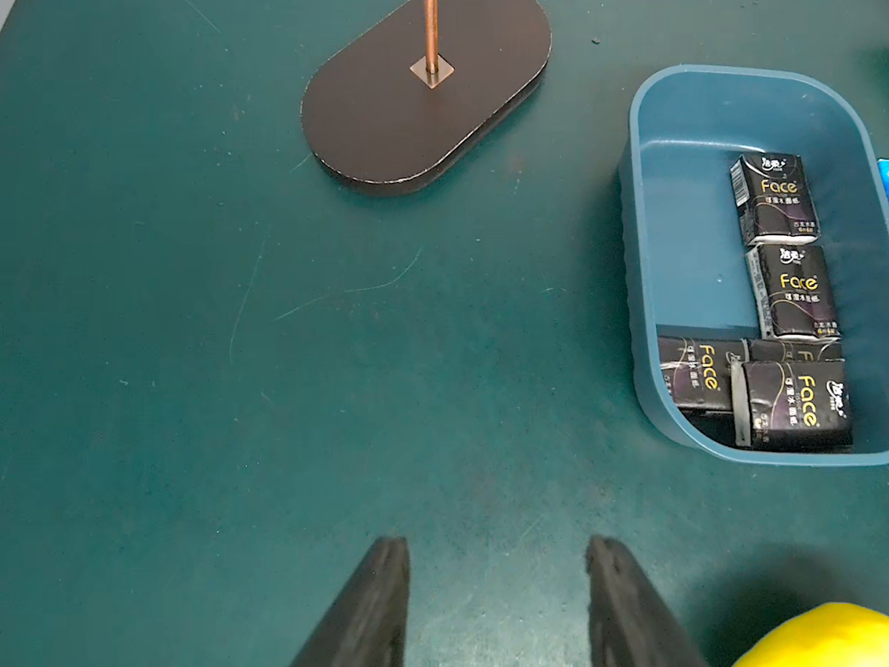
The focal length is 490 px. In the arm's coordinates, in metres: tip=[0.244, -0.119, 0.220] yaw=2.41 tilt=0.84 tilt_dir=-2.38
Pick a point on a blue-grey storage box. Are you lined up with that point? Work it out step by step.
Blue-grey storage box: pixel (707, 114)
Going straight down, the gripper lands at: (473, 520)
Error right in the picture ≈ 0.168 m
Error up in the picture ≈ 0.257 m
Picture right, in the arm's axes = (cos(yaw), sin(yaw)) = (cos(2.41), sin(2.41)) = (-0.744, 0.668)
Picture up, in the arm's axes = (-sin(yaw), cos(yaw)) = (-0.668, -0.744)
Move = error right · picture right + error up · picture up = 0.168 · (-0.744, 0.668) + 0.257 · (-0.668, -0.744) = (-0.297, -0.079) m
Target = tip + move = (0.244, -0.119) + (-0.297, -0.079) = (-0.053, -0.198) m
Distance to move = √((-0.297)² + (-0.079)²) = 0.307 m
Lined up (within 0.02 m)? 0.307 ≥ 0.02, so no
